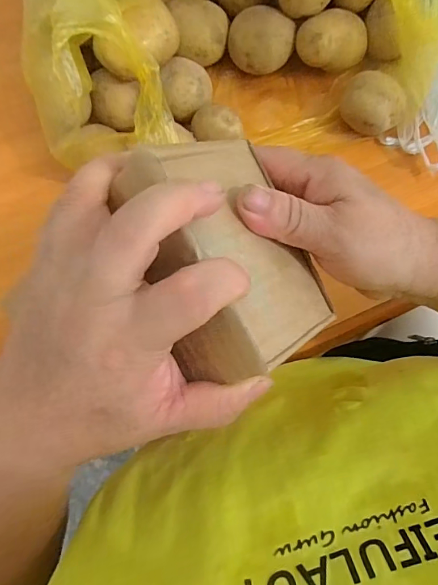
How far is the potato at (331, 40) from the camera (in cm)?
41.6
